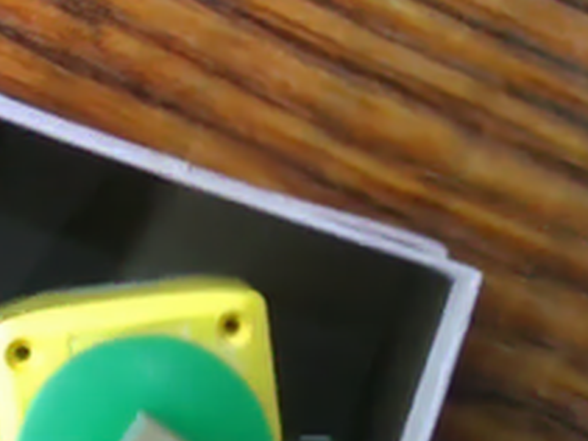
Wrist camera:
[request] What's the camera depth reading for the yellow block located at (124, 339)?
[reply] 28.5 cm
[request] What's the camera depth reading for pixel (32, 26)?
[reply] 36.9 cm
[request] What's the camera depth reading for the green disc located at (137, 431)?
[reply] 26.9 cm
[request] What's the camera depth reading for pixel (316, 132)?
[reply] 37.9 cm
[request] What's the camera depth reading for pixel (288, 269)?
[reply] 37.0 cm
